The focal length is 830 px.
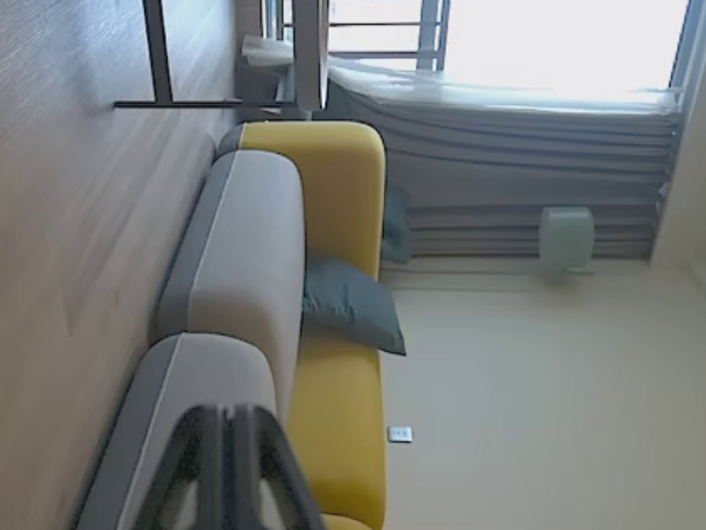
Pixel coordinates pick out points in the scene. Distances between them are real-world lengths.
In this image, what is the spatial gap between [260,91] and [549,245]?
141.5 cm

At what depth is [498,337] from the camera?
3.433 meters

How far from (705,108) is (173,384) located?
2.772m

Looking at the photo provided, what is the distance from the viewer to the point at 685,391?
10.484 ft

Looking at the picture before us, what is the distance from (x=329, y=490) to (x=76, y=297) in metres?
1.040

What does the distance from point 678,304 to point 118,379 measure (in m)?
2.726

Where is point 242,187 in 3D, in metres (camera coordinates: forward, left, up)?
(2.633, 0.364, 0.251)

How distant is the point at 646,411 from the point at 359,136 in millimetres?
1445

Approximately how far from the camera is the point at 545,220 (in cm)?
367.6

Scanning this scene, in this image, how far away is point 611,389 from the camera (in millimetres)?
3183

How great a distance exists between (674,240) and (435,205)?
108.9 cm

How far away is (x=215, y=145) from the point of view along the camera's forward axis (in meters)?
2.951

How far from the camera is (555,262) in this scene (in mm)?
3731

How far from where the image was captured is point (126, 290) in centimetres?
183.1

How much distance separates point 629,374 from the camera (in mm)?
3265

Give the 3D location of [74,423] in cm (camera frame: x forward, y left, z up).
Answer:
(147.8, 52.7, -29.8)

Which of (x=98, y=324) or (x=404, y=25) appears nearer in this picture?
(x=98, y=324)

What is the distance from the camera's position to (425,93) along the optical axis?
12.015 feet

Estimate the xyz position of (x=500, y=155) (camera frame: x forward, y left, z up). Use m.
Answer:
(3.729, -0.626, 0.477)
